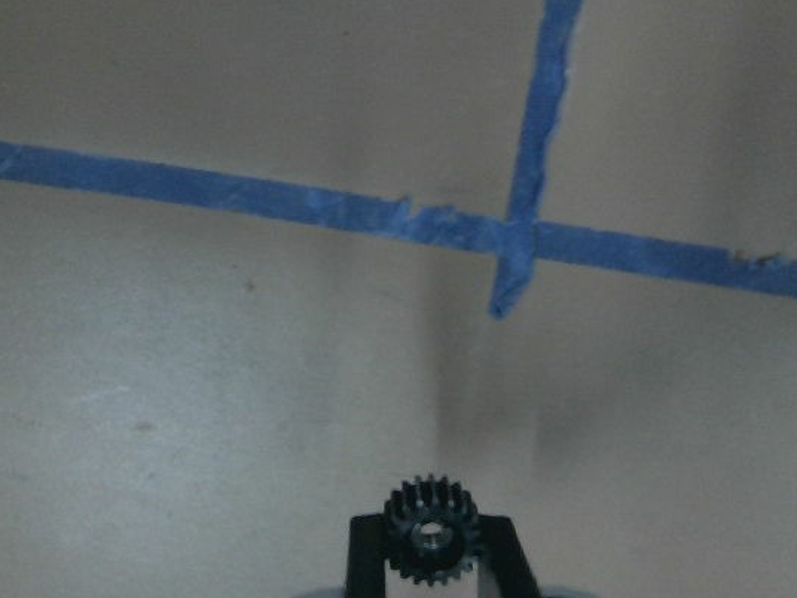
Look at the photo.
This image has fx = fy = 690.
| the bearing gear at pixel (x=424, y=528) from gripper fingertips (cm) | 1 |
